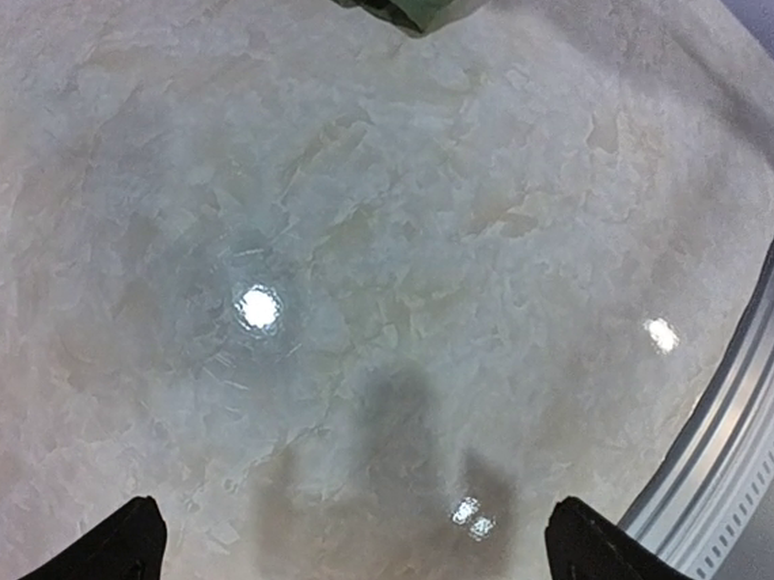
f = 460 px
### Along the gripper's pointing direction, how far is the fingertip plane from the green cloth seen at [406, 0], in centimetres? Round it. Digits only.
27

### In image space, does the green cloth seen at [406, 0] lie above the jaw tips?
yes

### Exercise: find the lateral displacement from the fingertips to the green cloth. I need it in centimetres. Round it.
4 right

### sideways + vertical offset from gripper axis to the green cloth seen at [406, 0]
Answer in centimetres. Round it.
4 right and 15 up

